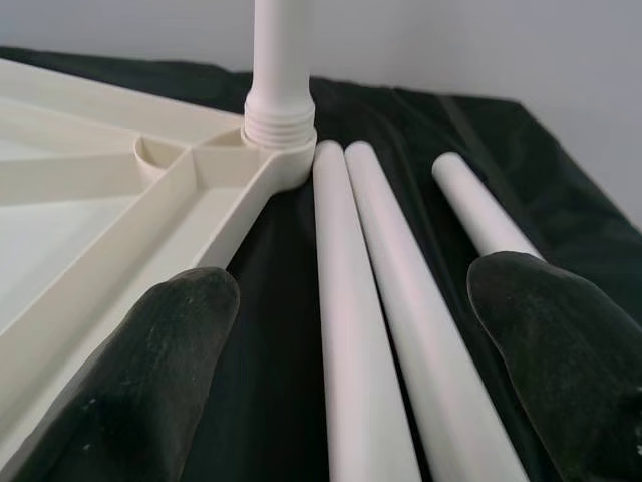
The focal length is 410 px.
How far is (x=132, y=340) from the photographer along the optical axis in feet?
0.207

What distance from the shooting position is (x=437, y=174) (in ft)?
0.963

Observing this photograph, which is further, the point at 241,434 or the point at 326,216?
the point at 326,216

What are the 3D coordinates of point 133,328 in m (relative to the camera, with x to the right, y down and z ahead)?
(-0.031, 0.015, 0.065)

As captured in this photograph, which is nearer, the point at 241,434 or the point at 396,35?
the point at 241,434

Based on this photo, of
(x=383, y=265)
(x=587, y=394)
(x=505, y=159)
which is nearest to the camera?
(x=587, y=394)

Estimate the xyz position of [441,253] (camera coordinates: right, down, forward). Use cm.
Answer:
(6.9, 1.0, 23.4)

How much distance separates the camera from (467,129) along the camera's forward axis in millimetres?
402

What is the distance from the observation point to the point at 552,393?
0.230 feet

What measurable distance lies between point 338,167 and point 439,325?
0.437 feet

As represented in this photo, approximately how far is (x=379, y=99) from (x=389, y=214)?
23.7cm

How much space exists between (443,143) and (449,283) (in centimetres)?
18.5

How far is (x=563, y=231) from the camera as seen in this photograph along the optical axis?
0.272 m

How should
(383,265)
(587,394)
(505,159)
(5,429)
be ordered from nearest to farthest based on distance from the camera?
(587,394) → (5,429) → (383,265) → (505,159)

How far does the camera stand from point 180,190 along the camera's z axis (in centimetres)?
23.5

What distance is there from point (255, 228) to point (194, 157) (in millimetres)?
59

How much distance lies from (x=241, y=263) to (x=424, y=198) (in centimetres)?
13.7

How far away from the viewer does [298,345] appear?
0.179m

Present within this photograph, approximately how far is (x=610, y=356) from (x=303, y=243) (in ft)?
0.598

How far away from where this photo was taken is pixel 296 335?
18.3 centimetres

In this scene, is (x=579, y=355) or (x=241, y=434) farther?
(x=241, y=434)

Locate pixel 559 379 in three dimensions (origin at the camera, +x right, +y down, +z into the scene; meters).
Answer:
(0.040, 0.024, 0.068)

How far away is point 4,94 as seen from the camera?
268 millimetres
